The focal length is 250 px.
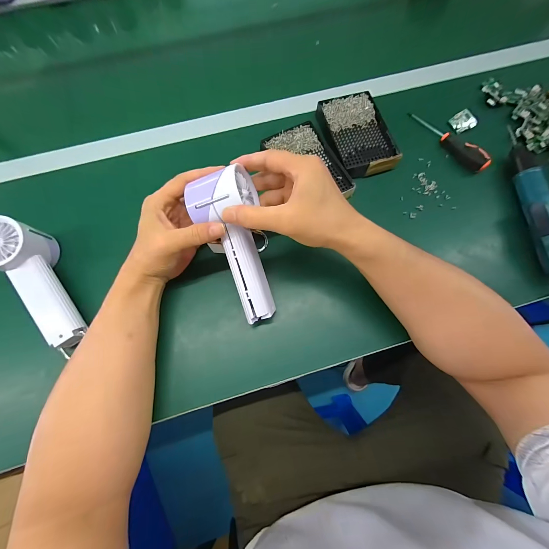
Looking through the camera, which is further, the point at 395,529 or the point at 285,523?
the point at 285,523

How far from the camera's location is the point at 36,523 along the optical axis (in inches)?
7.89

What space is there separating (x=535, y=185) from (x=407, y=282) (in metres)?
0.293

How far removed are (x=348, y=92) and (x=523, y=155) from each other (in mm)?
286

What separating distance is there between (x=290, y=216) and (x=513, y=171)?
392 millimetres

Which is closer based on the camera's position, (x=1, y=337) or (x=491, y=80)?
(x=1, y=337)

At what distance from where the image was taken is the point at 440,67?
0.435 m

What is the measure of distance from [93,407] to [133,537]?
39.07 inches

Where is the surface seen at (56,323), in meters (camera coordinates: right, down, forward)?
(-0.260, 0.058, 0.299)

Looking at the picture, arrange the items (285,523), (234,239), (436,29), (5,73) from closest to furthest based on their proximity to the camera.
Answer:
(234,239), (285,523), (5,73), (436,29)

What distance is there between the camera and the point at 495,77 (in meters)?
0.438

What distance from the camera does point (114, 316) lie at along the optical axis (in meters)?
0.264

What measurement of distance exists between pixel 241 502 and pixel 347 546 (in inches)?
7.69

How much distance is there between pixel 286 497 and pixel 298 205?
1.440 ft

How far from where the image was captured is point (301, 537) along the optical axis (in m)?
0.307

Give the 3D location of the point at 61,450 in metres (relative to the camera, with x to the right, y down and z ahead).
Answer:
(-0.189, 0.156, 0.221)

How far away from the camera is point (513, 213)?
1.209ft

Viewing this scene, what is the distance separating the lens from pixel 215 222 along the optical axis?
260mm

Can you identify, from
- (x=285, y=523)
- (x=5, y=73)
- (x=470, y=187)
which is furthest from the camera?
(x=5, y=73)

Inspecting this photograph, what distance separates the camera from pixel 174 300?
330 mm

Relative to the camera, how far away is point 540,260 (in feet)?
1.120

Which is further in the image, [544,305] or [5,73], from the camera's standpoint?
[5,73]

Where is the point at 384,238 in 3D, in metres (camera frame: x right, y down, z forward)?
(0.109, -0.036, 0.247)
